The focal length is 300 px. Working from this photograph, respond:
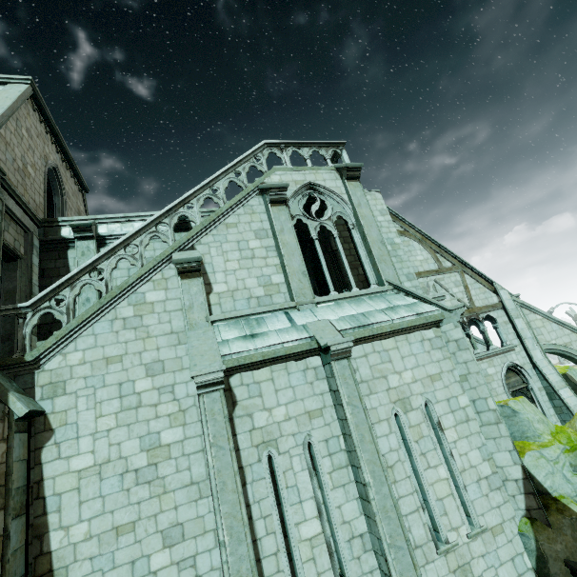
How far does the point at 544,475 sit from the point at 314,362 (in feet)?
22.6

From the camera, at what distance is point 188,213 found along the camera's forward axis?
9689 millimetres

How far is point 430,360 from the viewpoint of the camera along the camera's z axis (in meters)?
8.68

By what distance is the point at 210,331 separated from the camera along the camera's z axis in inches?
313

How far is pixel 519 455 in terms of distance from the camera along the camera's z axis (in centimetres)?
775

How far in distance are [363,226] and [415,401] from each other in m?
5.92

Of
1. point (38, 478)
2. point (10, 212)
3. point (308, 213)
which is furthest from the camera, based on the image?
point (308, 213)

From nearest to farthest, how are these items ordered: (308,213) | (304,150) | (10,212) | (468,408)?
1. (468,408)
2. (10,212)
3. (304,150)
4. (308,213)

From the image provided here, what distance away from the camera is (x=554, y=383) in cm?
1402

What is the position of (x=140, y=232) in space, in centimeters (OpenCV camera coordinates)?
(-437, -165, 902)

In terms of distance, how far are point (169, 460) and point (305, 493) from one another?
3.24 metres

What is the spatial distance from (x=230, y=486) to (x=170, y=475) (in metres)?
2.01

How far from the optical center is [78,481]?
21.7ft

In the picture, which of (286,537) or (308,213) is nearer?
(286,537)

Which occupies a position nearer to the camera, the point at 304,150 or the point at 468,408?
the point at 468,408

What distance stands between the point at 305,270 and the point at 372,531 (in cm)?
660

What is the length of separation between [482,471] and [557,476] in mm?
2200

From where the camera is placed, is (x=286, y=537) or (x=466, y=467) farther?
(x=466, y=467)

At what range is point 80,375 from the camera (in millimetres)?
7371

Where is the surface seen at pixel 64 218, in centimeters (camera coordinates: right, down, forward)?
(-802, -251, 1094)

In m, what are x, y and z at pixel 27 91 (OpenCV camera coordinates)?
(-9.89, -7.45, 11.59)

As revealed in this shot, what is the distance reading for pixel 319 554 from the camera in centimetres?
629

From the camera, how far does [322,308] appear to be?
903 cm
